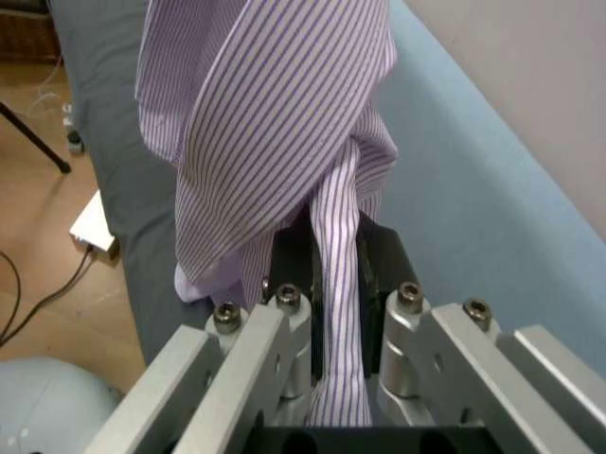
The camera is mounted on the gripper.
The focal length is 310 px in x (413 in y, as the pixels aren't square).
point 341,194 vs point 472,278 closest ... Point 341,194.
nearer item, point 401,170 vs point 341,183 ... Point 341,183.
depth reading for point 398,75 ... 62.6 centimetres.
